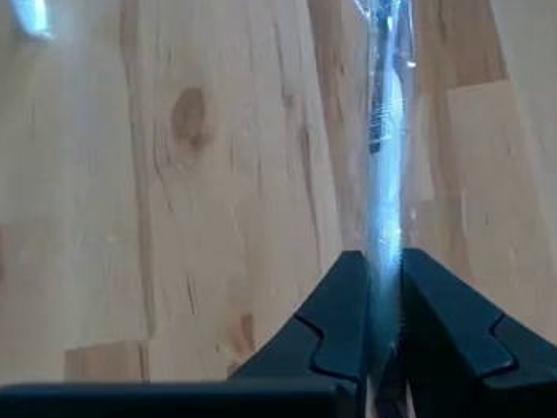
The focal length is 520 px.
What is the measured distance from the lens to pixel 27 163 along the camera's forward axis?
0.895 ft

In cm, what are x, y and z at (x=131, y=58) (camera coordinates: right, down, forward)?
(-7.4, -7.7, 27.1)

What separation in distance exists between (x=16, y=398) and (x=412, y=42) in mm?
237

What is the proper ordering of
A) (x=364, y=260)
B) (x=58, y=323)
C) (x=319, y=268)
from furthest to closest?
(x=58, y=323)
(x=319, y=268)
(x=364, y=260)

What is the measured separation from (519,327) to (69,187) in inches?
9.43

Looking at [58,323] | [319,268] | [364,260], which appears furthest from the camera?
[58,323]

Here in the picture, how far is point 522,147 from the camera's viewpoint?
220 millimetres

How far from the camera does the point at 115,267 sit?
0.828 feet

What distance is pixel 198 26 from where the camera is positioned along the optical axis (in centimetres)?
26.6

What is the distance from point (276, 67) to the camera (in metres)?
0.253

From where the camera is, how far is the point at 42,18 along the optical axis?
0.276m

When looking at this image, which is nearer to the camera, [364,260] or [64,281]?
[364,260]

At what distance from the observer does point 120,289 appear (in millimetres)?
250

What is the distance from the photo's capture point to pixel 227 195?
0.247 m

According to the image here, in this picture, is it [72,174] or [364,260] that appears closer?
[364,260]

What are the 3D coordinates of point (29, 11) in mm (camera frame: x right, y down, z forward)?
(-126, -101, 274)

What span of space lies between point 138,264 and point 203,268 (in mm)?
32

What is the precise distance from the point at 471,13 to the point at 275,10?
9.7 cm

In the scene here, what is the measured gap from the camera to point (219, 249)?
24.3 centimetres

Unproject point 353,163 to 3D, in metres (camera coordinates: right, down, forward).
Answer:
(0.035, -0.021, 0.236)

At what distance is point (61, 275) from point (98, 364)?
1.79 inches

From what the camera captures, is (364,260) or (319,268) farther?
(319,268)

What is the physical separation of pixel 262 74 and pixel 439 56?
0.086 metres
